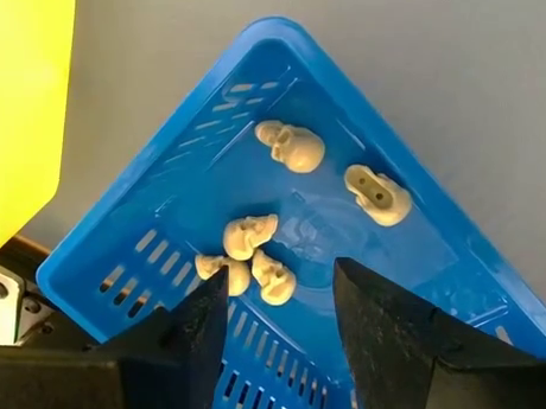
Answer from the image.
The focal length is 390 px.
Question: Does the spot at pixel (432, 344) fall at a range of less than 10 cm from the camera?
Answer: Yes

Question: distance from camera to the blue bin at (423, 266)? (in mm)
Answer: 160

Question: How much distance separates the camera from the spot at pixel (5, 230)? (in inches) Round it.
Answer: 5

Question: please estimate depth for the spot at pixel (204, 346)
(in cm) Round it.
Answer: 7

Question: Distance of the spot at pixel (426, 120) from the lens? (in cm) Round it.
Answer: 14

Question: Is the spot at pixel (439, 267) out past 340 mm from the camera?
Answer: No

